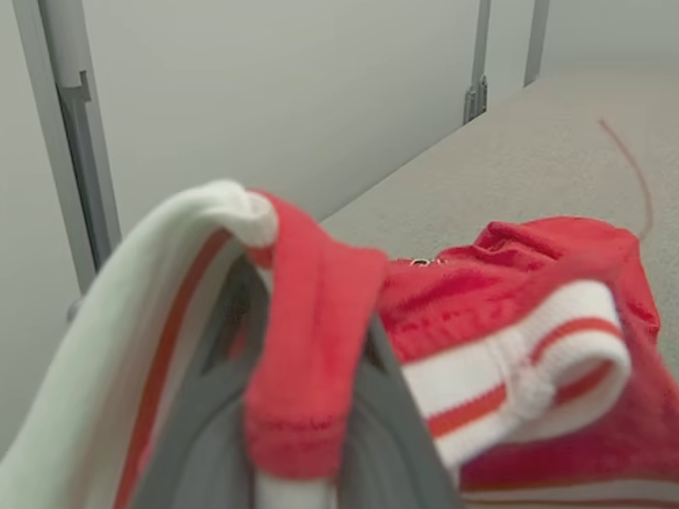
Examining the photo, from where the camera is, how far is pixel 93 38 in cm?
69.2

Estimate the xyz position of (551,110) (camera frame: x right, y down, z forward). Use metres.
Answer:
(0.305, -0.209, 0.964)

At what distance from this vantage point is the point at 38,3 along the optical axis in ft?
2.108

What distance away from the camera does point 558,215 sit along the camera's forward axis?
676 millimetres

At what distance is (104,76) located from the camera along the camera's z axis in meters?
0.718

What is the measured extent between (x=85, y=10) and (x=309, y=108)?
441mm

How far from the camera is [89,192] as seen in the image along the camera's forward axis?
75.6cm

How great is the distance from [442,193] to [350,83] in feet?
1.530

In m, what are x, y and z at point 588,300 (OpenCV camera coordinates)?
(0.038, 0.007, 0.103)

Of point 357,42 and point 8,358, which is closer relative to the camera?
point 8,358

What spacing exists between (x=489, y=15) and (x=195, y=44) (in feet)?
2.915

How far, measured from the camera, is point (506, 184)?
75.0 cm

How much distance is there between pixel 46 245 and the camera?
725 millimetres

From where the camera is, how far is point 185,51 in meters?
0.805

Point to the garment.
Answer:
(528, 369)

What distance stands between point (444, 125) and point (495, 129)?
1.948ft

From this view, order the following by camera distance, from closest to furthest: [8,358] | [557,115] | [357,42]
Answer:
[8,358] → [557,115] → [357,42]
